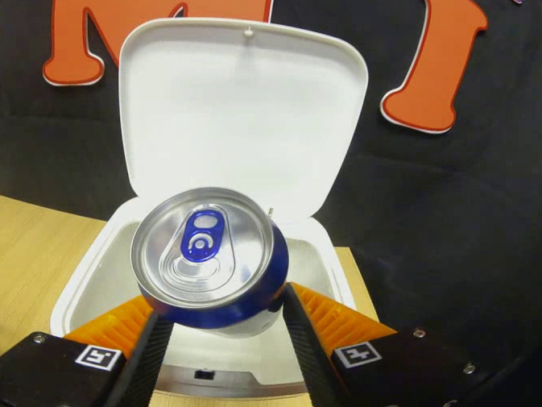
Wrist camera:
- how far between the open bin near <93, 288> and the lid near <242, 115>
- 17.9 centimetres.
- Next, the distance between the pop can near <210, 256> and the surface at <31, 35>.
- 41.7 centimetres.
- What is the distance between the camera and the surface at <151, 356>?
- 8.1 centimetres.
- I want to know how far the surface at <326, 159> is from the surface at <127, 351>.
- 20.0 centimetres.
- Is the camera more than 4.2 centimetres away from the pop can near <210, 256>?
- Yes.
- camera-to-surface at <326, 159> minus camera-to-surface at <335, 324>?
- 10.5 centimetres.
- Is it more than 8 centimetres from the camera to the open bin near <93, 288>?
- Yes.
